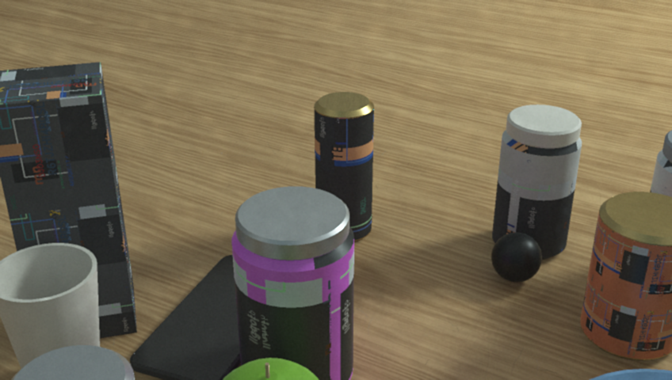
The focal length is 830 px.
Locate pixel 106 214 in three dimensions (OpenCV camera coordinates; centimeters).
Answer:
(-16.7, 1.8, 60.3)

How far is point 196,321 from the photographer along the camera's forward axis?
659 mm

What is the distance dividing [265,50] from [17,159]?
0.723m

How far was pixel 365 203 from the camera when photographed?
2.490 ft

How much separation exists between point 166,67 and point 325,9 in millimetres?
368

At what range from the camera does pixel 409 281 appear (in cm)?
72.0

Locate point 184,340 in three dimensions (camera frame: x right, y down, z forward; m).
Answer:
(-0.117, 0.116, 0.637)

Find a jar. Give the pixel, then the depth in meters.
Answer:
(295, 280), 0.527 meters

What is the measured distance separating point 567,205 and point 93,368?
443mm

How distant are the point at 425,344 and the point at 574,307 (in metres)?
0.137

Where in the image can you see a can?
(346, 154)

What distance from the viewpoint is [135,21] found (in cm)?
138.5

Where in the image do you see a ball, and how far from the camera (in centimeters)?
[516, 257], 69.3 centimeters

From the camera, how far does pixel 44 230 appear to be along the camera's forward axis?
0.597 meters

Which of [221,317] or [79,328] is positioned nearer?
[79,328]

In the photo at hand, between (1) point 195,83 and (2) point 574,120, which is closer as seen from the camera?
(2) point 574,120

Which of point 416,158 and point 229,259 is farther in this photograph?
point 416,158

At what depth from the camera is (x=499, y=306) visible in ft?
2.256

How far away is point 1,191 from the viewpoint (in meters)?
0.865

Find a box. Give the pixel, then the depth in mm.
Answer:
(66, 176), 582 mm

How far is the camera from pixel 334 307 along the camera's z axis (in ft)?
1.802
